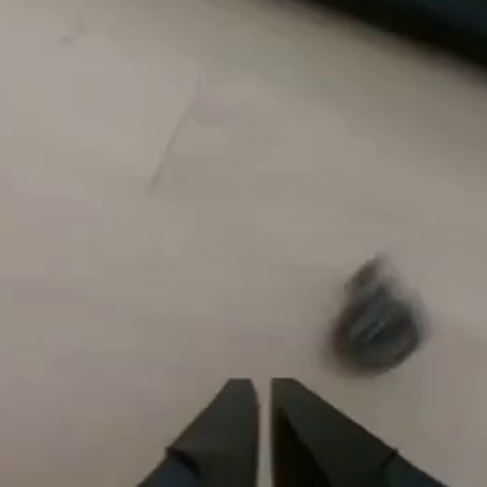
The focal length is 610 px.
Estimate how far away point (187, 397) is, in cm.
15.2
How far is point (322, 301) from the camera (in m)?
0.155
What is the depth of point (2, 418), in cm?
15.2
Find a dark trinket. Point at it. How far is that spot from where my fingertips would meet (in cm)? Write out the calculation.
Where the fingertips would meet: pixel (256, 401), depth: about 10.9 cm
Dark trinket: pixel (377, 320), depth: about 15.2 cm
Ahead = object depth - fingertip depth = 15.2 - 10.9 = 4.3 cm
Right of the fingertips: about 3.4 cm
Down from the fingertips: about -1.3 cm
Total distance = sqrt(ahead^2 + right^2 + down^2) = sqrt(4.3^2 + 3.4^2 + (-1.3)^2) = 5.6 cm
